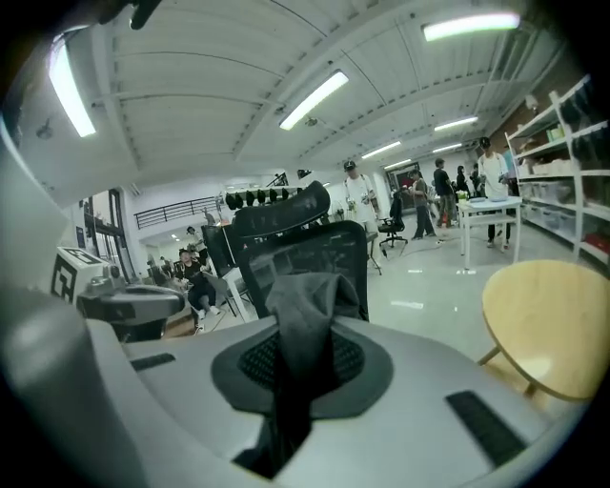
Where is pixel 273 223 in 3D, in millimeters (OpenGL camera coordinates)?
(-115, 64, -501)

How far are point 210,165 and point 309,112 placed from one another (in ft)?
7.004

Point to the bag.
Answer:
[303, 308]

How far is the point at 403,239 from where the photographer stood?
2.757m

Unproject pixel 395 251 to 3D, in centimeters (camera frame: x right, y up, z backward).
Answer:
(174.0, -18.7, -252.2)

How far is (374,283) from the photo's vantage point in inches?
69.86

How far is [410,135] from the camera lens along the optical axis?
295.7 cm

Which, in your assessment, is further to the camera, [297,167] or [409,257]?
[297,167]

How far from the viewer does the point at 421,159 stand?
148.90 inches

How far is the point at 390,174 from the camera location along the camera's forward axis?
4313 mm

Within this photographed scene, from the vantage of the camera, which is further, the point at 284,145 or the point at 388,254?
the point at 284,145

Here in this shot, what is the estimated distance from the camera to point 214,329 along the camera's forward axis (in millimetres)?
1579

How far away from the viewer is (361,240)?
0.470m

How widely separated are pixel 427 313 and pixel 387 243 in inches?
91.15

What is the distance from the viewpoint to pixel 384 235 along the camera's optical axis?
3.372 metres

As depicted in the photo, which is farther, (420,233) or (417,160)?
(417,160)

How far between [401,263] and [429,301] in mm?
995

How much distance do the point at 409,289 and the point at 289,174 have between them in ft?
11.433
